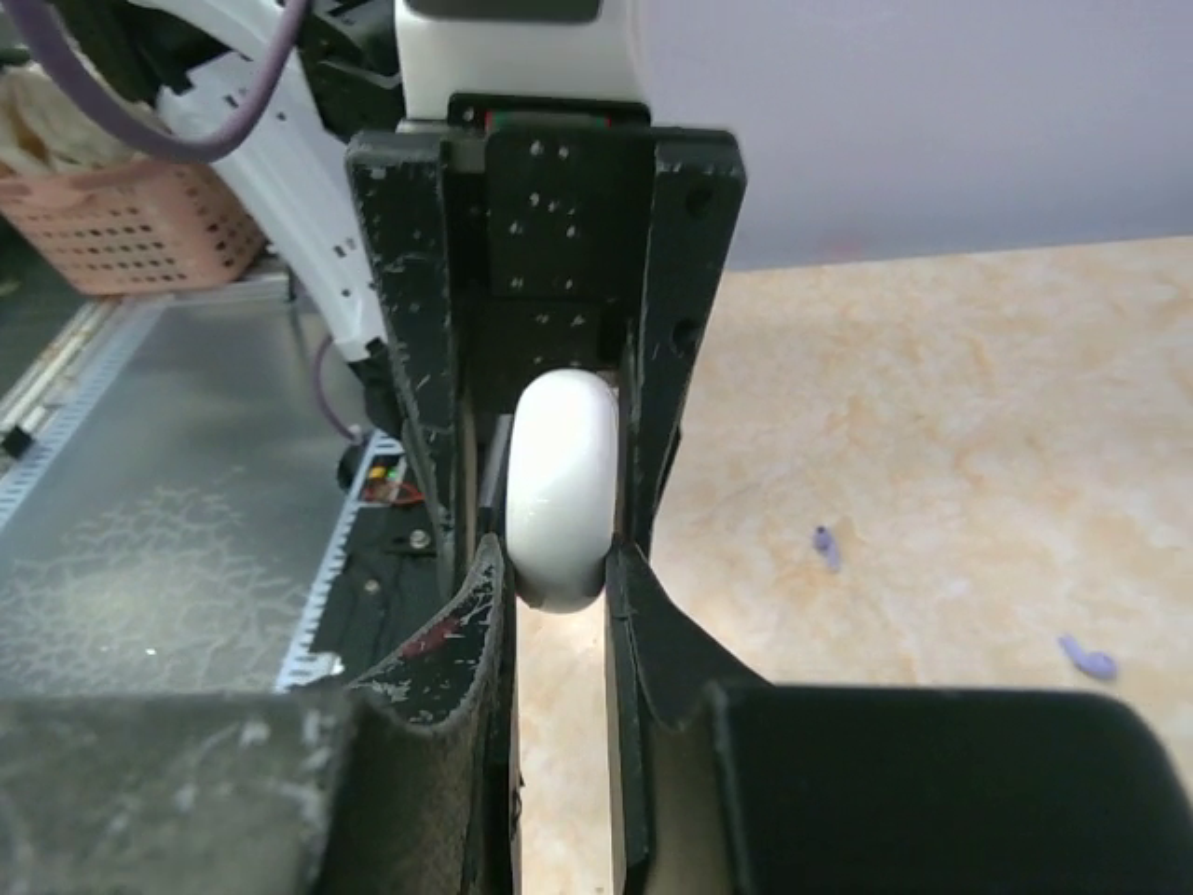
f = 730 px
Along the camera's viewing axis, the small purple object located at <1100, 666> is 427 mm out.
